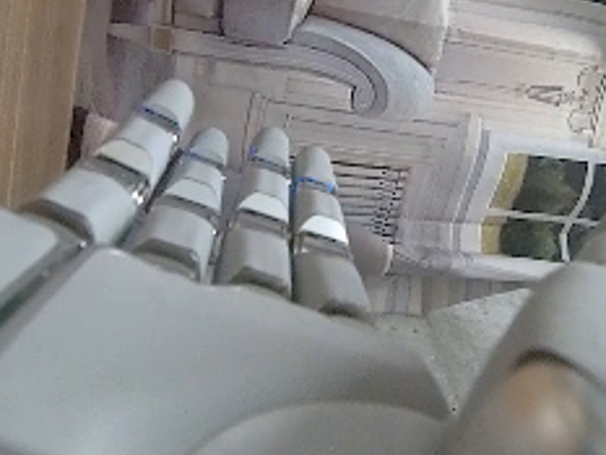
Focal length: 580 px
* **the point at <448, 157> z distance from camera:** 71 cm
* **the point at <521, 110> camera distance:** 71 cm
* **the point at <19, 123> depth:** 51 cm
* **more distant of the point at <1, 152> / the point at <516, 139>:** the point at <516, 139>
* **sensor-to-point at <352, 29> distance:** 65 cm
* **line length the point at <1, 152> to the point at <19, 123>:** 3 cm
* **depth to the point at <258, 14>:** 63 cm
